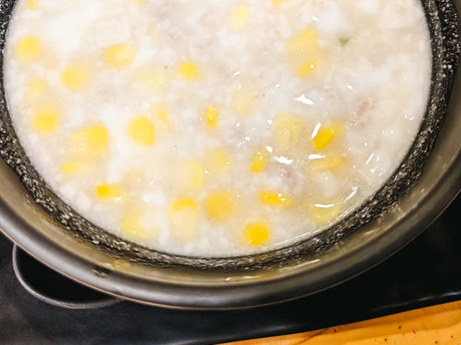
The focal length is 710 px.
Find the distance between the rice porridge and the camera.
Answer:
21 cm
